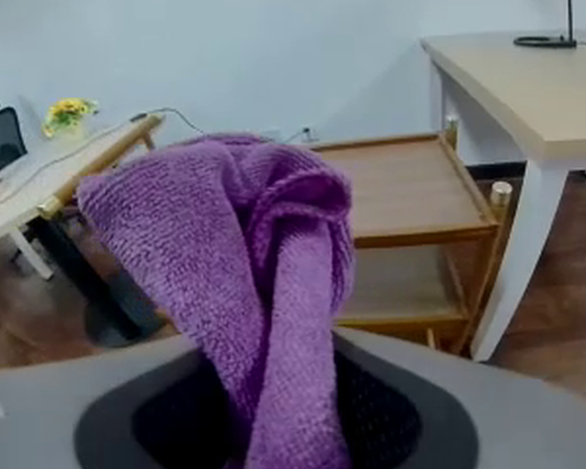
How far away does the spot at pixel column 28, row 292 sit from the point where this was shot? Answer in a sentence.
From where the picture was taken, the spot at pixel column 28, row 292 is about 58.1 inches away.
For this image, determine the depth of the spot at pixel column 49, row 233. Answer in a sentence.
The picture puts the spot at pixel column 49, row 233 at a depth of 31.3 inches.
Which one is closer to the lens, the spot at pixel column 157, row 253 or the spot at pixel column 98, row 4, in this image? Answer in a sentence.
Looking at the spot at pixel column 157, row 253 and the spot at pixel column 98, row 4, the camera sits closer to the spot at pixel column 157, row 253.
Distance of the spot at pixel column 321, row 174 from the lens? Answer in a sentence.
The depth at the spot at pixel column 321, row 174 is 3.9 inches.
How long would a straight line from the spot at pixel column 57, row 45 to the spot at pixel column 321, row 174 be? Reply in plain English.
Straight-line distance, the spot at pixel column 57, row 45 to the spot at pixel column 321, row 174: 87.0 inches.
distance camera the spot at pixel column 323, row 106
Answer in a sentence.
Seen from the camera, the spot at pixel column 323, row 106 lies at a depth of 49.2 inches.
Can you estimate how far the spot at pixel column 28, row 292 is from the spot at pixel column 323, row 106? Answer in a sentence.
Measured in 3D, the distance from the spot at pixel column 323, row 106 to the spot at pixel column 28, row 292 is 80.7 inches.
